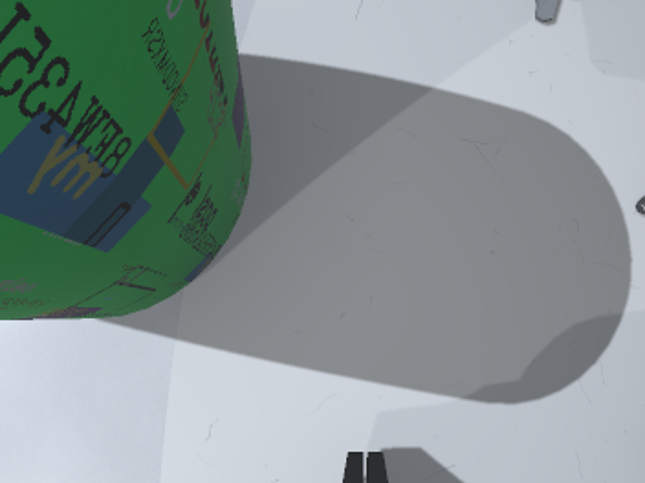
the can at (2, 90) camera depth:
2.3 centimetres
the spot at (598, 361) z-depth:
12.1 centimetres
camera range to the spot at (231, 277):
11.6 centimetres
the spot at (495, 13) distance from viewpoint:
13.4 centimetres
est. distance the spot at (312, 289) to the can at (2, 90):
9.8 centimetres
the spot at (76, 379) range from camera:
11.0 centimetres
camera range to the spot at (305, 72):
12.6 centimetres
